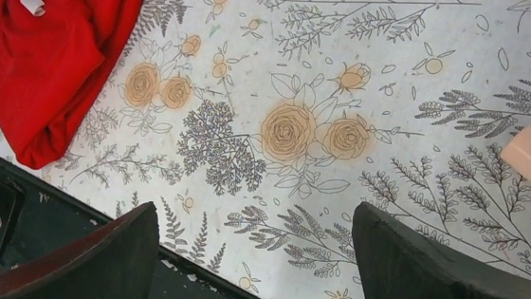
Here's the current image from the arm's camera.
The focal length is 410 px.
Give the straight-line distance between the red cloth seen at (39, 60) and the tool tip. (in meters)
About 0.324 m from the red cloth seen at (39, 60).
